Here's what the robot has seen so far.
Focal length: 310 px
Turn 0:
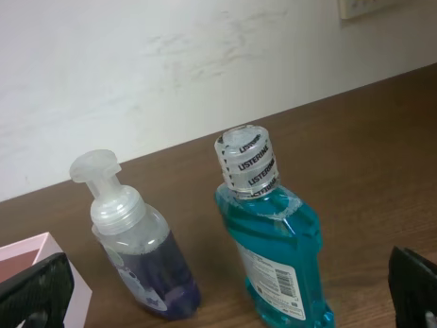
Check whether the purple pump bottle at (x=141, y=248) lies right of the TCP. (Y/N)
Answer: N
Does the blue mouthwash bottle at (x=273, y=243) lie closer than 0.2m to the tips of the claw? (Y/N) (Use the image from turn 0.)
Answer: Y
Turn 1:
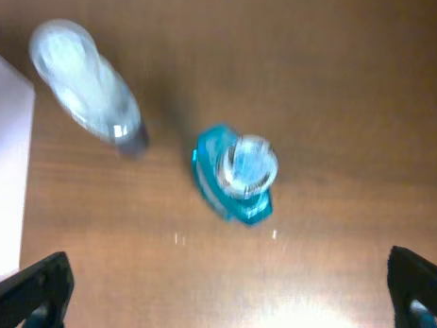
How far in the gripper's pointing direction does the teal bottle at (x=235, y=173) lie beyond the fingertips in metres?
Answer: Approx. 0.078m.
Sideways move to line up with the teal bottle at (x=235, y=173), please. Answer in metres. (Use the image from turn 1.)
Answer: Just about 0.009m to the right.
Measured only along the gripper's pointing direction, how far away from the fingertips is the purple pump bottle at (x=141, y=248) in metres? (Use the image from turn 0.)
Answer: About 0.112m along the axis.
